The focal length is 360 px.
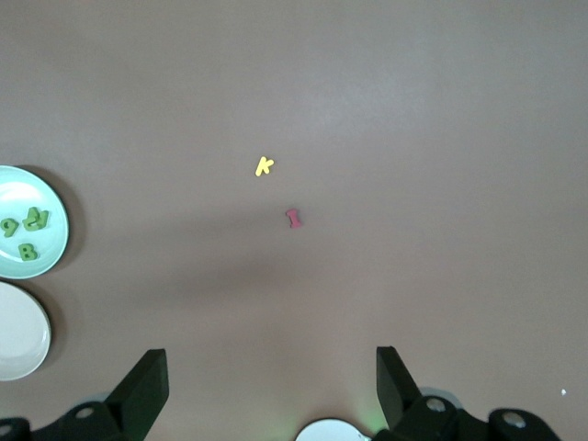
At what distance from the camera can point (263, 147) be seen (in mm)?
609

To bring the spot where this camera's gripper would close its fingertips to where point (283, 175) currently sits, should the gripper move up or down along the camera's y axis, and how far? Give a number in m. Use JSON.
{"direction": "up", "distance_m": 0.141}

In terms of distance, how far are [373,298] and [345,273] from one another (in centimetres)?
7.1

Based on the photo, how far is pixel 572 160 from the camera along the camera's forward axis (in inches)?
23.89

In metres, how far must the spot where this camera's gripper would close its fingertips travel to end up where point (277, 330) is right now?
0.53

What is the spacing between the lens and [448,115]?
59.7 centimetres

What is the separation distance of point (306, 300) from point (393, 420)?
1.789 ft

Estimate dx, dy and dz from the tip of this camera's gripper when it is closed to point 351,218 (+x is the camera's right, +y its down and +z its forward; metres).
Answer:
(0.108, -0.066, 0.467)

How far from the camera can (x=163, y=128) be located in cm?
60.3

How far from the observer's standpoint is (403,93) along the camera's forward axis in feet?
1.94

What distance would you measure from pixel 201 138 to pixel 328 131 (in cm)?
21.6

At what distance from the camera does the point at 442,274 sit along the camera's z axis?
2.129 ft

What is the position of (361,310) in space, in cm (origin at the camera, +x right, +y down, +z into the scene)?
(12.2, 16.4, 66.3)

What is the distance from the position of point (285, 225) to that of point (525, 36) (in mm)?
502

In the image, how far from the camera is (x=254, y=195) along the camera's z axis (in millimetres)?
623

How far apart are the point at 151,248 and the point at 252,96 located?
323mm

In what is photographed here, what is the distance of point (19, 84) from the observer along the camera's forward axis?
0.59m

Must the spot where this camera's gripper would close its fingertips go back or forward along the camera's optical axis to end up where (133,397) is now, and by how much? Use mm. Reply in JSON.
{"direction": "back", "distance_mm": 46}

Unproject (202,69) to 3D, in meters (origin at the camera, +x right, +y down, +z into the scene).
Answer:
(-0.155, -0.252, 0.585)

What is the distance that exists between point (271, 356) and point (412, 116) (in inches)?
19.96

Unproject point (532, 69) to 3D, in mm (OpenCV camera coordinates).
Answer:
(389, -252, 580)

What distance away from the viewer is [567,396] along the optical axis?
2.276 feet
